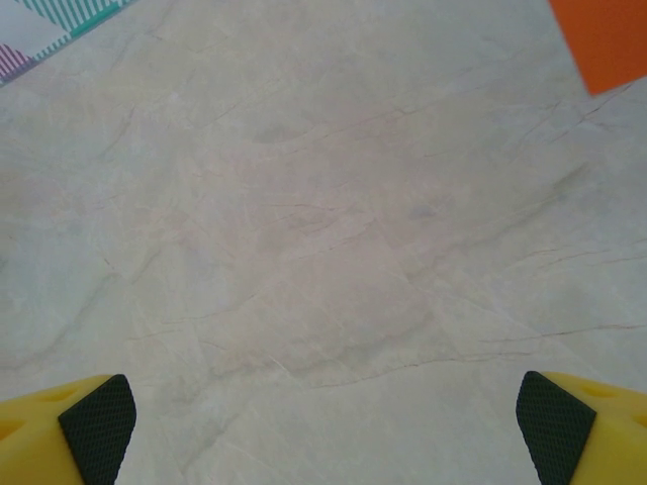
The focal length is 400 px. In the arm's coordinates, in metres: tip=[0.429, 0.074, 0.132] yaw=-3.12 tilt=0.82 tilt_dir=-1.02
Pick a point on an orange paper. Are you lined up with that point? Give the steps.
Orange paper: pixel (605, 30)
Spot straight below the gripper: (440, 360)
Error right in the picture ≈ 0.086 m
Error up in the picture ≈ 0.145 m
Picture right, in the arm's axes = (cos(yaw), sin(yaw)) = (cos(-3.12), sin(-3.12)) = (-1.000, -0.022)
Picture up, in the arm's axes = (-sin(yaw), cos(yaw)) = (0.022, -1.000)
Move = error right · picture right + error up · picture up = 0.086 · (-1.000, -0.022) + 0.145 · (0.022, -1.000) = (-0.083, -0.147) m
New position = tip + move = (0.429, 0.074) + (-0.083, -0.147) = (0.346, -0.073) m
Distance to move = √((-0.083)² + (-0.147)²) = 0.169 m
Lined up (within 0.02 m)? 0.169 ≥ 0.02, so no
